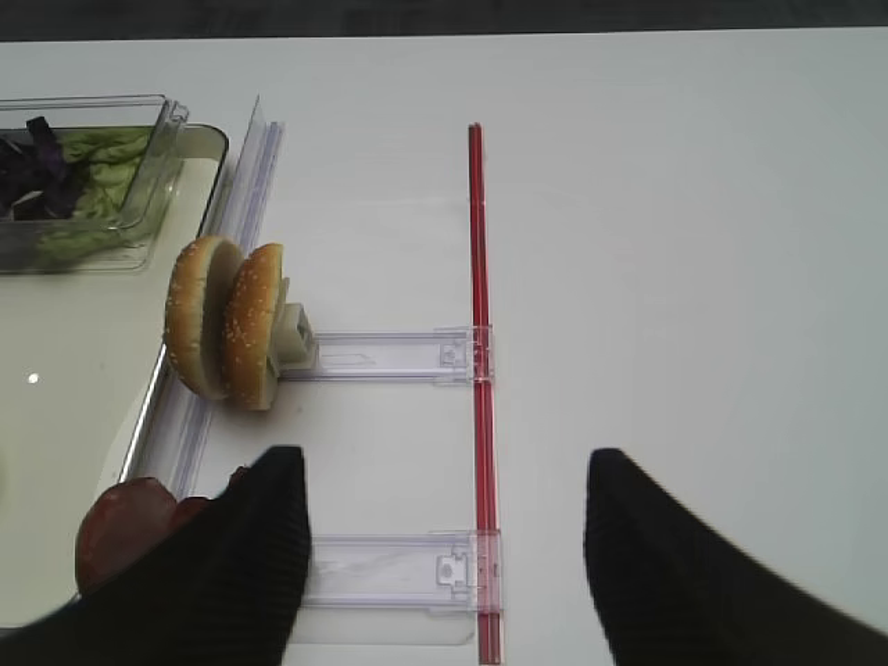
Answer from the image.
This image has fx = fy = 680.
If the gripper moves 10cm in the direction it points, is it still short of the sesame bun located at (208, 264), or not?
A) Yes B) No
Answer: A) Yes
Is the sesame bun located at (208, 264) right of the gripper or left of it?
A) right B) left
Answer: B) left
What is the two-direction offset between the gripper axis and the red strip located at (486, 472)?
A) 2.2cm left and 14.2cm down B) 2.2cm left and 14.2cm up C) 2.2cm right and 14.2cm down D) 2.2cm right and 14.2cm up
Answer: C) 2.2cm right and 14.2cm down
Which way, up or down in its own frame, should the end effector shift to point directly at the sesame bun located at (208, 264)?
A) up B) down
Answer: B) down
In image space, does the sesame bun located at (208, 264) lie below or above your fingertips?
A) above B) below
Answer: A) above
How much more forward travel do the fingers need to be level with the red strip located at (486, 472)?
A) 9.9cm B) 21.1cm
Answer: B) 21.1cm
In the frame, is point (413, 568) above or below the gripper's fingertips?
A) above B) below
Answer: B) below
